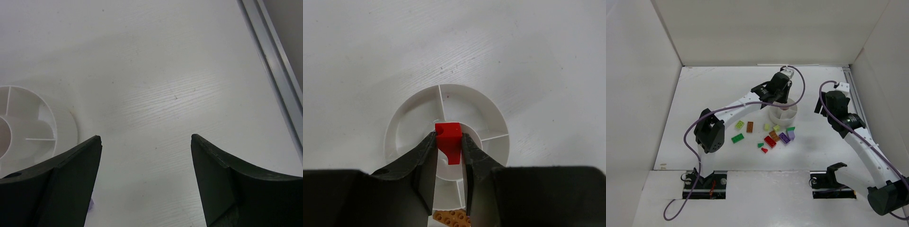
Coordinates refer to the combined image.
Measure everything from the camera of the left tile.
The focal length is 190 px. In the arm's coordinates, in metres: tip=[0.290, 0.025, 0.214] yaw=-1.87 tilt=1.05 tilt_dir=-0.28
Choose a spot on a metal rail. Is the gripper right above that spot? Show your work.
Metal rail: at (277, 66)
Where the gripper would land: (154, 144)
Error right in the image ≈ 0.240 m
Error up in the image ≈ 0.147 m
Image right, in the arm's axes = (cos(yaw), sin(yaw)) = (cos(-1.87), sin(-1.87)) = (-0.295, -0.956)
Image up, in the arm's axes = (-sin(yaw), cos(yaw)) = (0.956, -0.295)
Move = error right * image right + error up * image up = 0.240 * (-0.295, -0.956) + 0.147 * (0.956, -0.295) = (0.070, -0.273) m
New position = tip + move = (0.290, 0.025) + (0.070, -0.273) = (0.360, -0.248) m
Length of the move = sqrt(0.070^2 + (-0.273)^2) = 0.282 m
Lined up (within 0.02 m)? 0.282 >= 0.02, so no
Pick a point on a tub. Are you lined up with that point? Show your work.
Tub: at (28, 128)
Where the gripper would land: (154, 144)
Error right in the image ≈ -0.174 m
Error up in the image ≈ 0.023 m
Image right, in the arm's axes = (cos(yaw), sin(yaw)) = (cos(-1.87), sin(-1.87)) = (-0.295, -0.956)
Image up, in the arm's axes = (-sin(yaw), cos(yaw)) = (0.956, -0.295)
Move = error right * image right + error up * image up = -0.174 * (-0.295, -0.956) + 0.023 * (0.956, -0.295) = (0.073, 0.160) m
New position = tip + move = (0.290, 0.025) + (0.073, 0.160) = (0.363, 0.185) m
Length of the move = sqrt(0.073^2 + 0.160^2) = 0.176 m
Lined up (within 0.02 m)? 0.176 >= 0.02, so no
